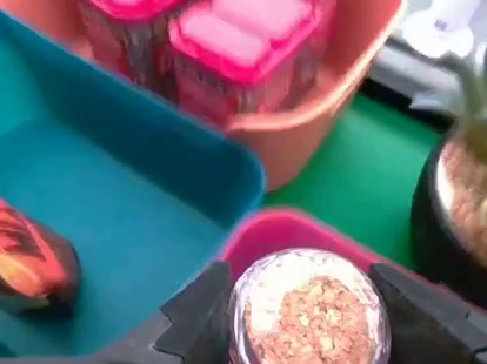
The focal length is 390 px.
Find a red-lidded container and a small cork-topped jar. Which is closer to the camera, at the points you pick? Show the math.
Red-lidded container: pixel (235, 66), depth: about 15.7 cm
Small cork-topped jar: pixel (309, 323), depth: about 8.0 cm
Comparison: 8.0 < 15.7
Answer: small cork-topped jar
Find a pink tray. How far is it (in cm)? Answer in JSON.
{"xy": [280, 229], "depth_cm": 14.4}
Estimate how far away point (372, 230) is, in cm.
22.1
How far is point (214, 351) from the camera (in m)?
0.079
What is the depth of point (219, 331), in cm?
8.2
